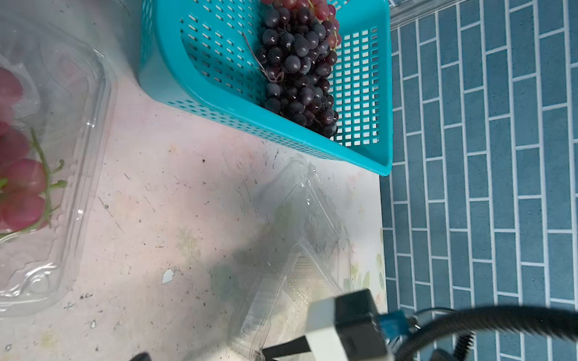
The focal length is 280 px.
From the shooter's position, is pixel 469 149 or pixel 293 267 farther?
pixel 469 149

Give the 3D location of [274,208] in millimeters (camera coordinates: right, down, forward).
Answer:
(-19, 35, 357)

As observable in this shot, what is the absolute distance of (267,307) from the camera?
33.3cm

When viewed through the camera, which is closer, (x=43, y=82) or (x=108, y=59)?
(x=43, y=82)

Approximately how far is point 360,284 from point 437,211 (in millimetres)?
267

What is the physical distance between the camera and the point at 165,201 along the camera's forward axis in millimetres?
245

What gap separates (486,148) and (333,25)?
1.400 feet

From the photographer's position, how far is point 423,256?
0.671 metres

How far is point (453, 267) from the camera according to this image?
63.2 cm

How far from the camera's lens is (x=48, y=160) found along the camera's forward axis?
0.186 meters

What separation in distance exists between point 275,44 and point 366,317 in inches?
11.30

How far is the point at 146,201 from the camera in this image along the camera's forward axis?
0.232 metres

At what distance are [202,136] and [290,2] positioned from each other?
0.200m

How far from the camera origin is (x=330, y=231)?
463 mm

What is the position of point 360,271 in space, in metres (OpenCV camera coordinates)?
(0.142, 0.172, 0.547)

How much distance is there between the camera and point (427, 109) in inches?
26.18

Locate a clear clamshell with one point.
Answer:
[86,154]

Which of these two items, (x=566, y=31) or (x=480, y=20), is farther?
(x=480, y=20)
